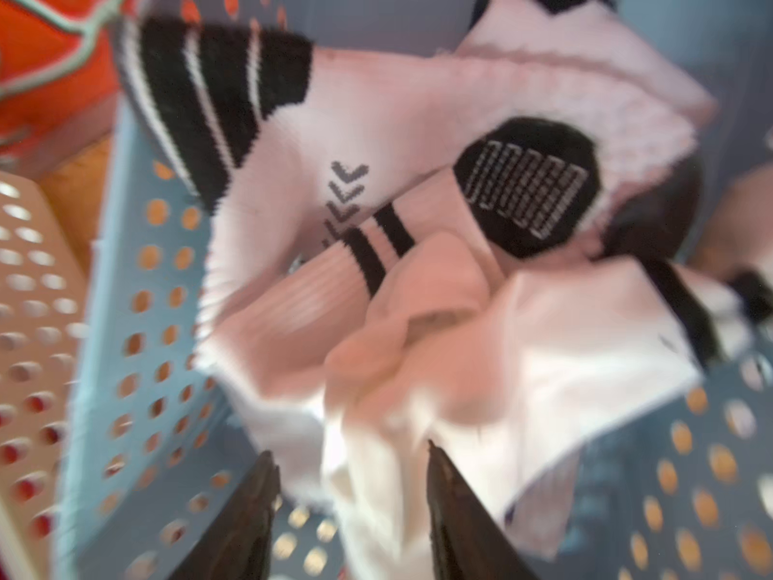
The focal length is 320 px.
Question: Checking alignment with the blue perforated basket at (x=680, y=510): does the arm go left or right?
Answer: right

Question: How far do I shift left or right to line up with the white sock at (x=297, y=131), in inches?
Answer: left by 0.7 in

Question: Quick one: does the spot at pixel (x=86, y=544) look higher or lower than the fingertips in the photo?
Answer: lower

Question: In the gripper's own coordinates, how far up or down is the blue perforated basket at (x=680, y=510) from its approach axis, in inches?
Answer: down by 1.1 in

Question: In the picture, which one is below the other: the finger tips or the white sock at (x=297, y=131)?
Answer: the finger tips

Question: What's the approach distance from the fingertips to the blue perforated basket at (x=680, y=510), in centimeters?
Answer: 0.6 cm

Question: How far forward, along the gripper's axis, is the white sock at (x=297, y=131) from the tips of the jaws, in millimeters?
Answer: 45 mm

